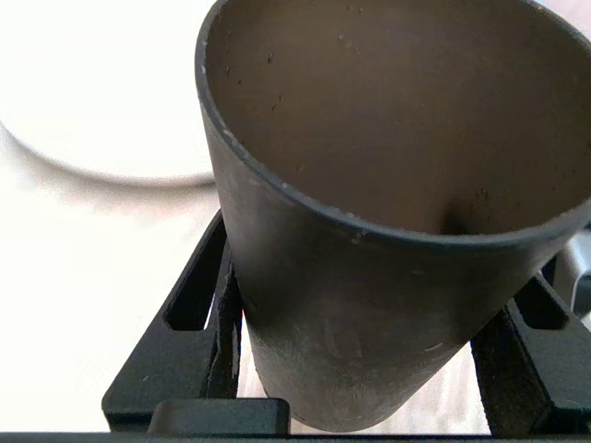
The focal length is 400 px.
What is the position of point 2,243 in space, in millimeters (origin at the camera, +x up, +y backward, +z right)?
(-12, -226, -162)

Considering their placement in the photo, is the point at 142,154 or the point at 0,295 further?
the point at 142,154

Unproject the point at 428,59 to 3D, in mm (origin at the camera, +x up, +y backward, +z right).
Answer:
(52, -126, 42)

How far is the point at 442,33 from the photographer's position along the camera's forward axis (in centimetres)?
12.0

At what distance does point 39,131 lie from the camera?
0.257 m

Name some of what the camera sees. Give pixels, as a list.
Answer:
- cup (384, 258)

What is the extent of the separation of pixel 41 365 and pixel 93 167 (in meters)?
0.118

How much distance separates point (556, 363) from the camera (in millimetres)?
96

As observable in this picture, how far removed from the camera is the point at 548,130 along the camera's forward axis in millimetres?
102

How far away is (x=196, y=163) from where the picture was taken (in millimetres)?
262

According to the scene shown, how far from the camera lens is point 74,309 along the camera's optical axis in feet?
0.679

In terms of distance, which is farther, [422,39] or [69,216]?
[69,216]

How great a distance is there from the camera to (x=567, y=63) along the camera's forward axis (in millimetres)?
97

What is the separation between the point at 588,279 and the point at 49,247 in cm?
40.9

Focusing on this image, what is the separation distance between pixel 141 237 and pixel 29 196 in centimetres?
7.5

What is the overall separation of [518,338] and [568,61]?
7.3cm

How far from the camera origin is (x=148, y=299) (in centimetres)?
21.8

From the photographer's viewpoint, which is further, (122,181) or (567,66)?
(122,181)
